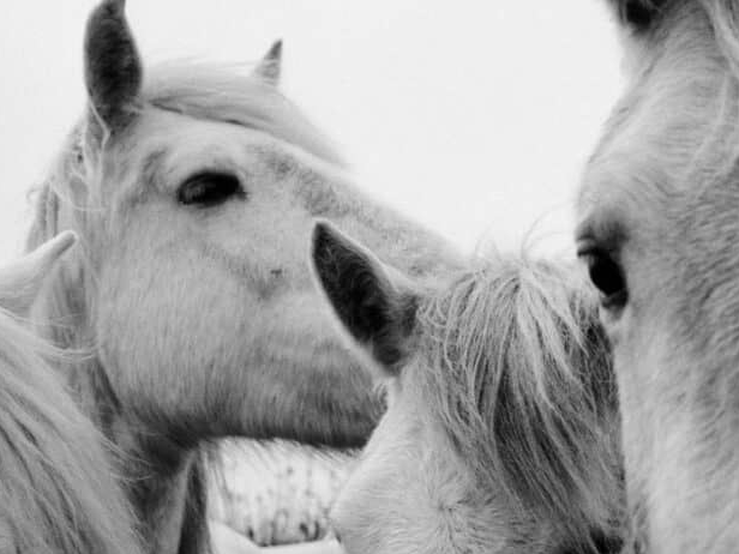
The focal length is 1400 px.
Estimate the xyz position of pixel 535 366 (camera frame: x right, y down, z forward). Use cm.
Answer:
(36, 19, 304)

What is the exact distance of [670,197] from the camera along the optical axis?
2305 mm

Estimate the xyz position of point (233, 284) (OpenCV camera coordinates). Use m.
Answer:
(-0.45, 0.03, 4.65)

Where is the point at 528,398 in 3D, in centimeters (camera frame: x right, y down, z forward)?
(35, 27, 307)

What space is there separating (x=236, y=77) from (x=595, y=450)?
271cm

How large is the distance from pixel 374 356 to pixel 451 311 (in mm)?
235

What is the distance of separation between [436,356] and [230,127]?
207 cm

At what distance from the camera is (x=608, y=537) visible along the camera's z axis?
9.69 ft

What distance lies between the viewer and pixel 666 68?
2.58 metres

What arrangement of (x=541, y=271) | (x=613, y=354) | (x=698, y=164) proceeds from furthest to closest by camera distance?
(x=541, y=271)
(x=613, y=354)
(x=698, y=164)

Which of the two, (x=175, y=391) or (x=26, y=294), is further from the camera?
(x=175, y=391)

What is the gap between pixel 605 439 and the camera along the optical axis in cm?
308

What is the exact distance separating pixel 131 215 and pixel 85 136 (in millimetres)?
380

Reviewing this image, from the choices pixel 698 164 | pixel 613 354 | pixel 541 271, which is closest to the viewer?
pixel 698 164

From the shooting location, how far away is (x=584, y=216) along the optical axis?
247 cm

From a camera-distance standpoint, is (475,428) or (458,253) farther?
(458,253)

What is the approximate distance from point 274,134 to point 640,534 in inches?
112

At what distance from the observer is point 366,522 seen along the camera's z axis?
10.0 feet

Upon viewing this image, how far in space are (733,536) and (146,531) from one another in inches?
117

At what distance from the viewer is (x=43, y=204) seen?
5008 millimetres

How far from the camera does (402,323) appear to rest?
3.37m

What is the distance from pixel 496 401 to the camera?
10.0ft

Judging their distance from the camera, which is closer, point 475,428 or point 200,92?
point 475,428
